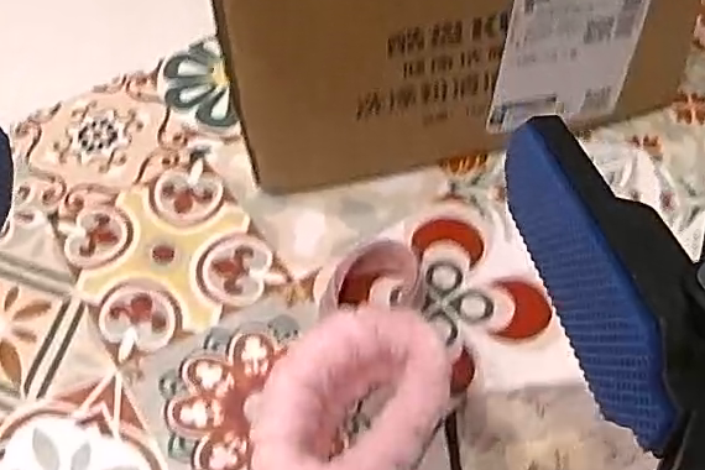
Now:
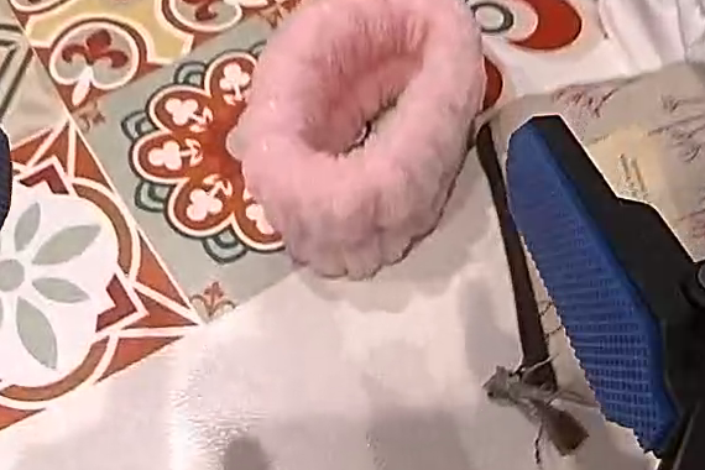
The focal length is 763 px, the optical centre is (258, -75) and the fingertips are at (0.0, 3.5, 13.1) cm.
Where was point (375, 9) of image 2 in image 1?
[366, 338]
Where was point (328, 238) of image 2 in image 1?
out of view
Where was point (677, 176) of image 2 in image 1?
out of view
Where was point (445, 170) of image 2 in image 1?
out of view
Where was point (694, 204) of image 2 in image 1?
out of view
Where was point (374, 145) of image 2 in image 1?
[352, 456]
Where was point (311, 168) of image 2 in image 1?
out of view
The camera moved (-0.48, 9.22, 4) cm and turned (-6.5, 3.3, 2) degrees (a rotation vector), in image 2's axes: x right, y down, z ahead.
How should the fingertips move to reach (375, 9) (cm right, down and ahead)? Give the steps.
Same point in image 1: (366, 338)
Lens distortion: too large to triangulate
Depth by eye ≈ 21.5 cm
Right of the camera = (x - centre x) * depth / focal length = (375 - 258) * 21.5 / 763 = 3.3 cm
Down from the camera = (y - centre y) * depth / focal length = (9 - (-75)) * 21.5 / 763 = 2.4 cm
Offset = (right, down, depth) - fingertips = (3.3, 2.4, 21.5) - (0.0, 3.5, 13.1) = (3.3, -1.1, 8.4) cm
Between the fingers? no
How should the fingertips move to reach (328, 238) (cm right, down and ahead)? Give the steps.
Same point in image 1: out of view, so can't triangulate
Depth by eye ≈ 17.5 cm
Right of the camera ≈ 1.7 cm
Down from the camera ≈ 7.6 cm
Offset = (right, down, depth) - fingertips = (1.7, 7.6, 17.5) - (0.0, 3.5, 13.1) = (1.7, 4.1, 4.4) cm
Between the fingers? no
